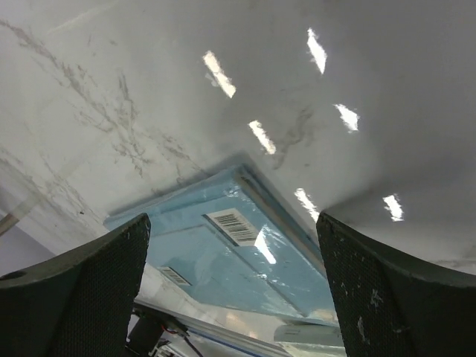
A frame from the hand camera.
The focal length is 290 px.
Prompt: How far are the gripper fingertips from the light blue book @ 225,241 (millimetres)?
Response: 48 millimetres.

